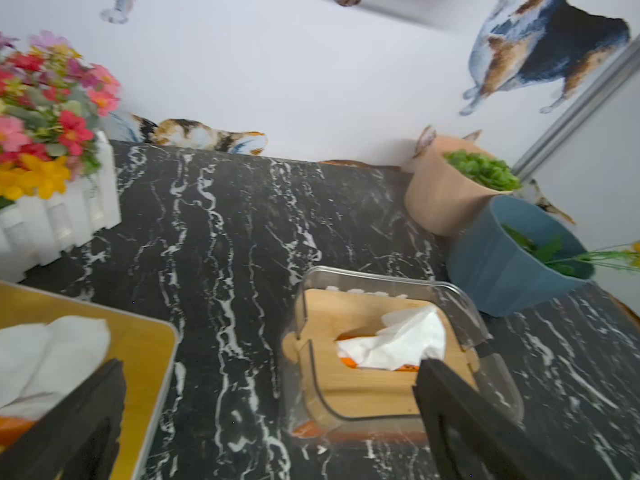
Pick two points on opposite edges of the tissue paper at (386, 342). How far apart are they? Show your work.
Real span ≈ 9.7 cm
Opposite edges: (338, 352), (445, 330)
Apparent span = √((445 − 338)² + (352 − 330)²) = 109 px
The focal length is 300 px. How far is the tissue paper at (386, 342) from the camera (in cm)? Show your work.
Distance from the camera = focal length × real span ÷ apparent span = 300 × 9.7 ÷ 109 = 26.7 cm
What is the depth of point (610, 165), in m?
0.60
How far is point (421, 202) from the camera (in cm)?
52.2
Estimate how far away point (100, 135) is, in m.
0.30
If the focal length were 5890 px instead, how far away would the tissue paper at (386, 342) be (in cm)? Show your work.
Distance from the camera = focal length × real span ÷ apparent span = 5890 × 9.7 ÷ 109 = 524.2 cm
